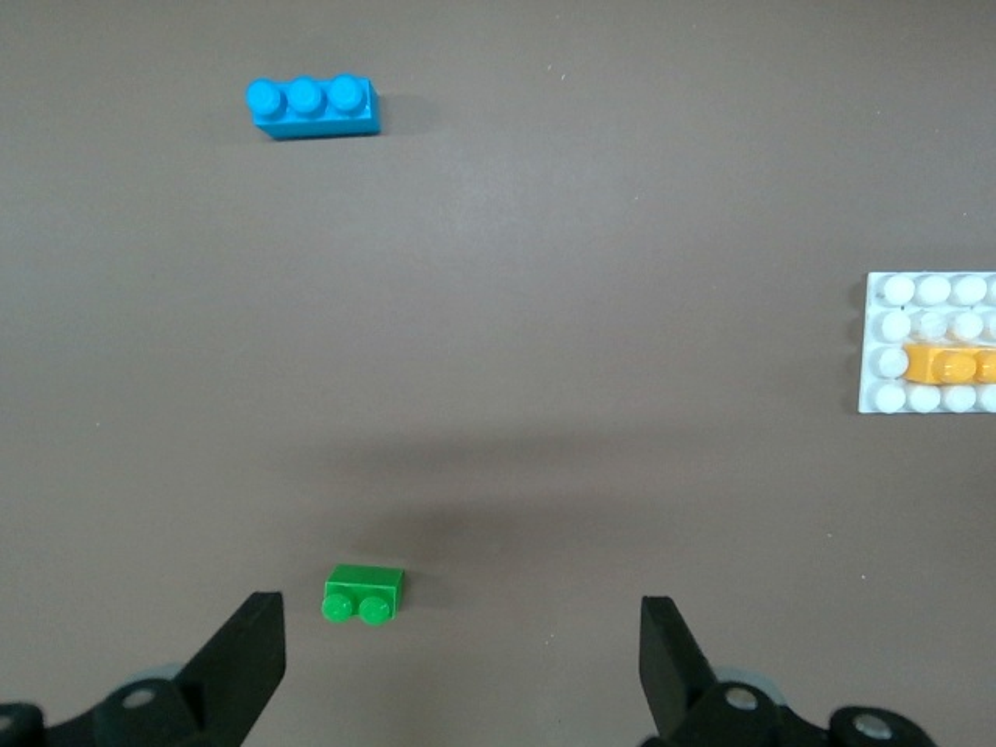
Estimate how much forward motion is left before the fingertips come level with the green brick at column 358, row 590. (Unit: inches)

~13.8 in

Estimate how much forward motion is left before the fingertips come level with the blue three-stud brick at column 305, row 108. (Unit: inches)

~12.6 in

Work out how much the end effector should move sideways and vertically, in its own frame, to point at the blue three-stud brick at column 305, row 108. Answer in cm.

left 14.2 cm and up 24.4 cm

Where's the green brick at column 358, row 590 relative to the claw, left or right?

left

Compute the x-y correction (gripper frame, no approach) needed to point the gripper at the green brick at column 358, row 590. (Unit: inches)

left 4.6 in and down 6.0 in

